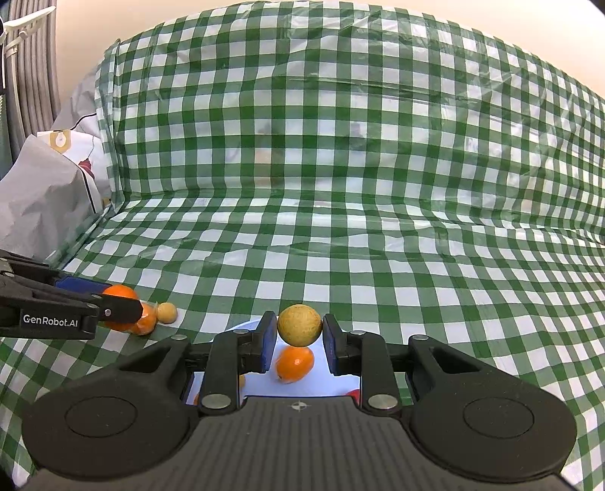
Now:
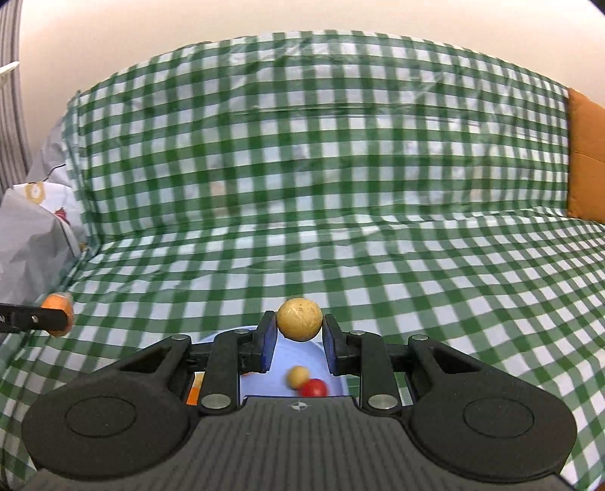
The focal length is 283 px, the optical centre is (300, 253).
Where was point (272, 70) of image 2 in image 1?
[336, 39]
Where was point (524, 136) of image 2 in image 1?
[578, 155]
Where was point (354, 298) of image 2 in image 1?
[402, 297]
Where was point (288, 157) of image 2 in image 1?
[344, 133]
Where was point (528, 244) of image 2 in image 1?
[569, 266]
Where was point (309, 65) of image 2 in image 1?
[376, 40]
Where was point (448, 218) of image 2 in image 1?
[497, 225]
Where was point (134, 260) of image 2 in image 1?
[161, 222]
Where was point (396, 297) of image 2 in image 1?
[446, 302]
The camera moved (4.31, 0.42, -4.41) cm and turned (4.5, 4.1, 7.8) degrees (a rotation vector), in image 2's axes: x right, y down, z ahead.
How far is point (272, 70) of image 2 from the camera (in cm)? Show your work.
In image 1: (336, 39)
Lens distortion: too large to triangulate
Depth by eye ≈ 50.4 cm
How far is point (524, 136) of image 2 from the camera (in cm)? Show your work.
In image 1: (578, 155)
Lens distortion: too large to triangulate
Depth by eye ≈ 54.9 cm
